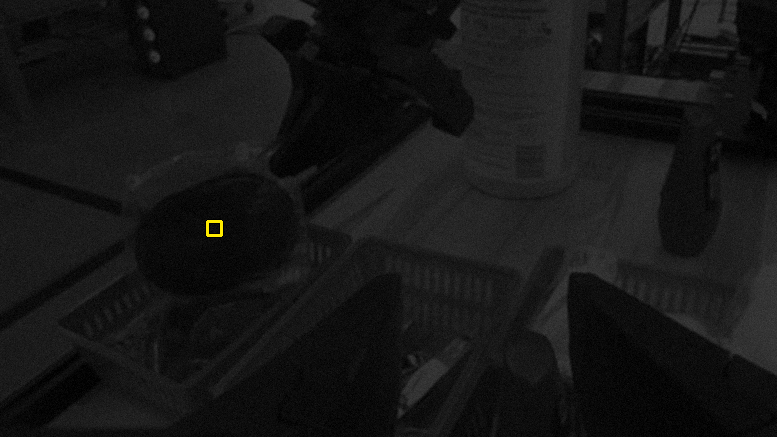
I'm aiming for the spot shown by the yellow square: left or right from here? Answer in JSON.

{"result": "left"}

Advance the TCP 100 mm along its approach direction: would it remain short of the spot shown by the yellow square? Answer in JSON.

{"result": true}

